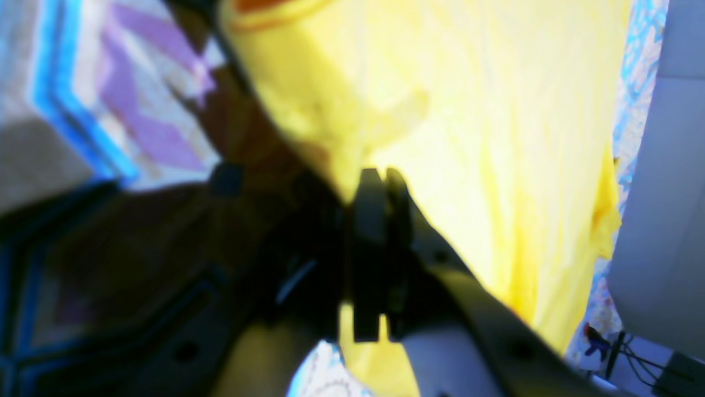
the T-shirt located at (515,98) camera range (mm) = 207
camera-to-point at (137,135) distance (mm) = 81
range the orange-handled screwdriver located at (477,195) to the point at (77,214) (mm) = not found
the point at (367,191) to the point at (62,108) straight line (mm) = 63
